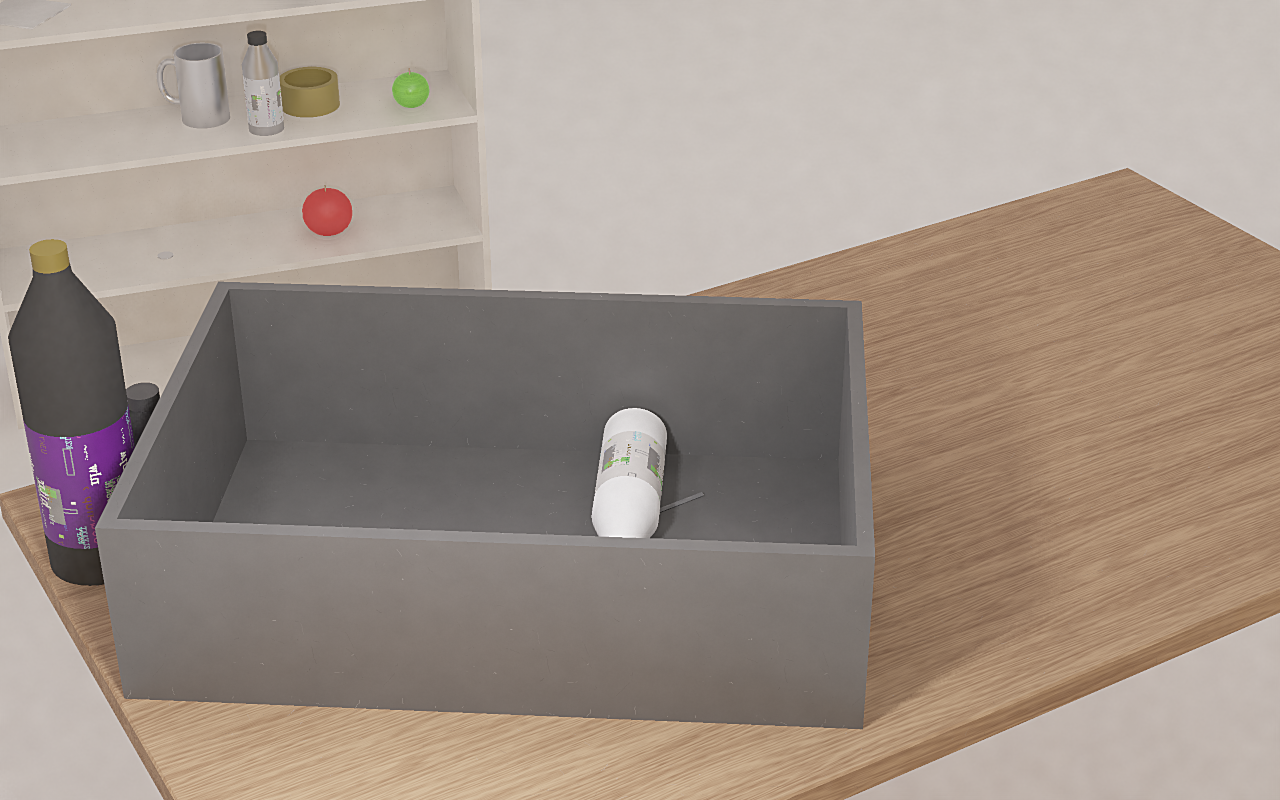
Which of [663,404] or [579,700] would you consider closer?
[579,700]

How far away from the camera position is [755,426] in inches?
77.52

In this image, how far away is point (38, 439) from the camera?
1.75 meters

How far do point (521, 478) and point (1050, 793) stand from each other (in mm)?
1005

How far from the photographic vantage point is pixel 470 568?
1597 millimetres

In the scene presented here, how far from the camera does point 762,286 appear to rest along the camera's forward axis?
2.28 m

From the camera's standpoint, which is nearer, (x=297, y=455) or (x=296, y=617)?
(x=296, y=617)

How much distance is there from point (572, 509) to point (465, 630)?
30.4 centimetres

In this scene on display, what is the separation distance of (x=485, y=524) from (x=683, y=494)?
7.40 inches

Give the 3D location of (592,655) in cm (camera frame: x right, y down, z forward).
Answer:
(-3.7, 20.1, 163.4)

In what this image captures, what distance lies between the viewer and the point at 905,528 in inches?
74.47

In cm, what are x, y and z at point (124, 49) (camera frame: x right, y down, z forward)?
(-81.9, -55.7, 329.3)

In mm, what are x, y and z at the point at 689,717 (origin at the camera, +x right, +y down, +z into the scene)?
(40, 254, 1661)

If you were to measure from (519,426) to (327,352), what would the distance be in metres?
0.20

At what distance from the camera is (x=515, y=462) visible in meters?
1.98

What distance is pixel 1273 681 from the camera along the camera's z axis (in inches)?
110.36

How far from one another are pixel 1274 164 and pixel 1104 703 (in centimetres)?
180.2

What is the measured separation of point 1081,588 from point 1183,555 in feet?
0.36

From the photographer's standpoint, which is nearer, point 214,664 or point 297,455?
point 214,664

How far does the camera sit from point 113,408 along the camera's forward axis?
175.1 centimetres

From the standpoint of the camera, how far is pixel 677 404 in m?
1.96
